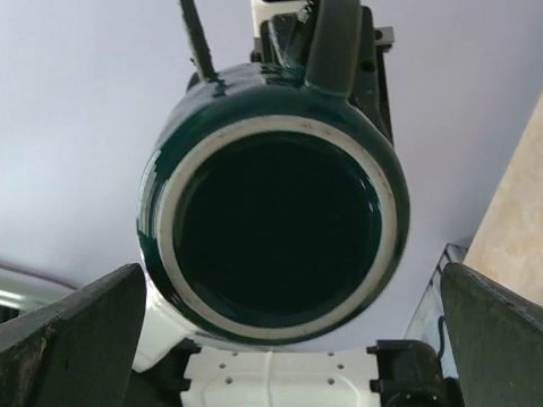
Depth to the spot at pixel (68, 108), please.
roughly 72.5cm

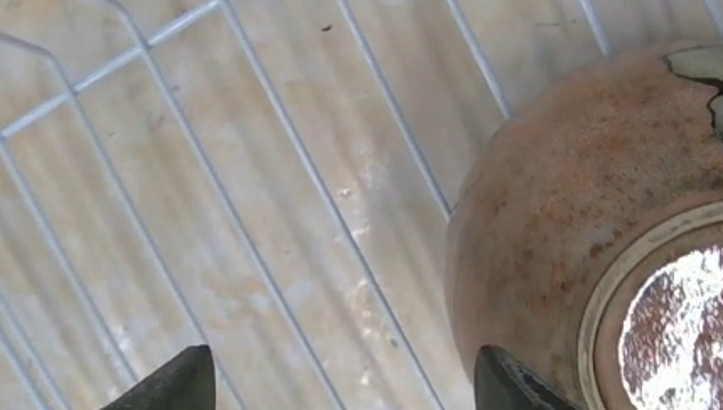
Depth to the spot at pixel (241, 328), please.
roughly 26.5cm

